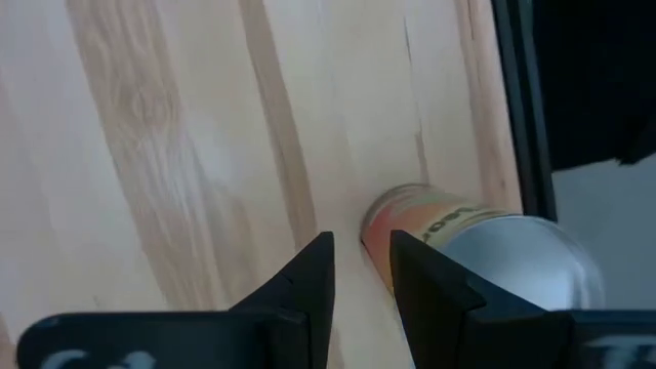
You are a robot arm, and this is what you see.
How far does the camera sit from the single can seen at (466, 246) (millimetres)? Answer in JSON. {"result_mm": 111}
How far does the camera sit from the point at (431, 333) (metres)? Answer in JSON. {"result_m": 0.073}
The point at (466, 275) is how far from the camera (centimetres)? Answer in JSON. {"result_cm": 7.3}
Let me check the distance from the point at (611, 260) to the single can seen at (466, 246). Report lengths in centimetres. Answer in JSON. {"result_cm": 18.3}
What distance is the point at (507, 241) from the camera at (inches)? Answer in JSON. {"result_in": 4.4}
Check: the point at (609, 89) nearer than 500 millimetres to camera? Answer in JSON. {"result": true}
